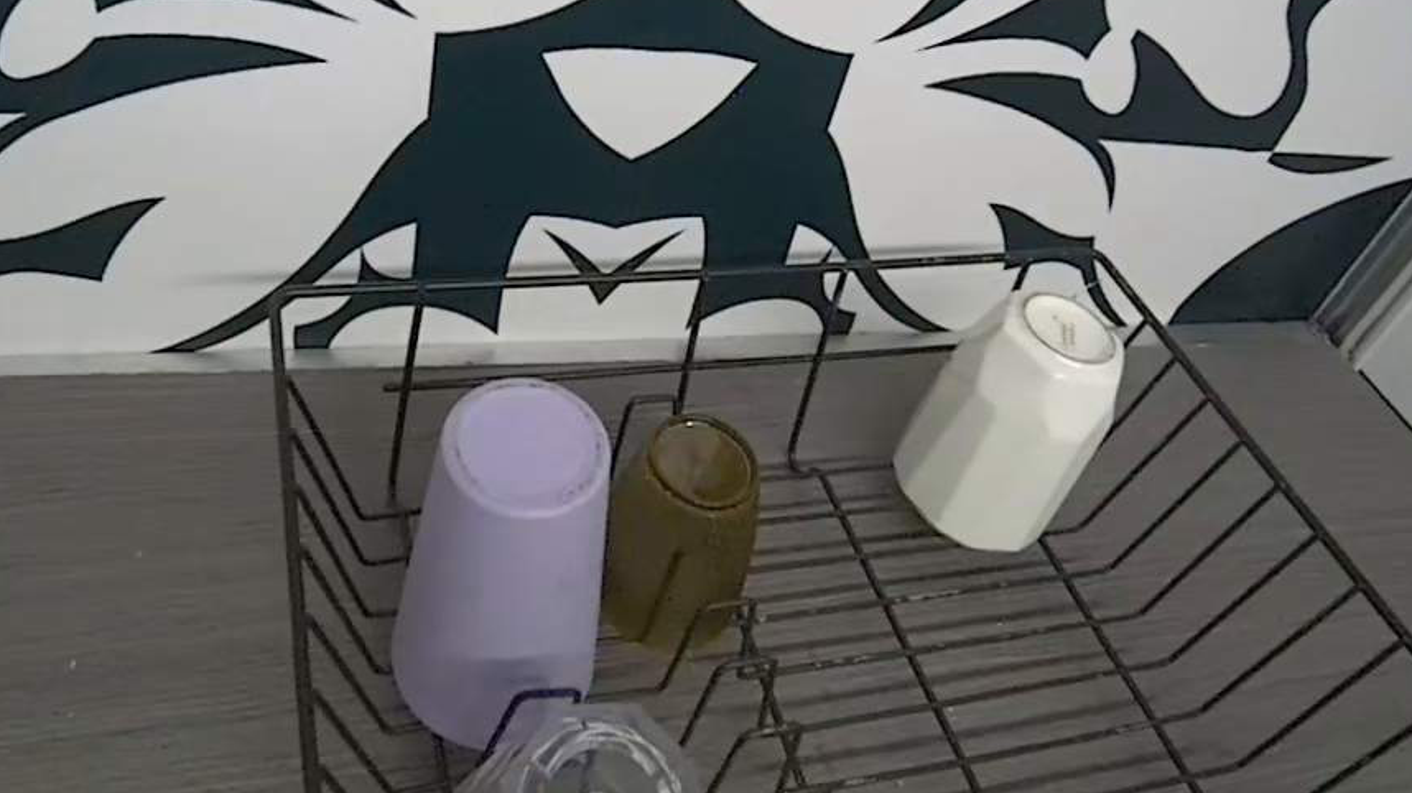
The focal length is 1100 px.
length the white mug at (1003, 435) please 12.8 cm
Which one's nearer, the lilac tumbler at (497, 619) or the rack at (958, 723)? the lilac tumbler
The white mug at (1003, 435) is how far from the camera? 53.2 cm
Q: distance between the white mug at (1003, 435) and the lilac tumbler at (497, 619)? 27.2 cm
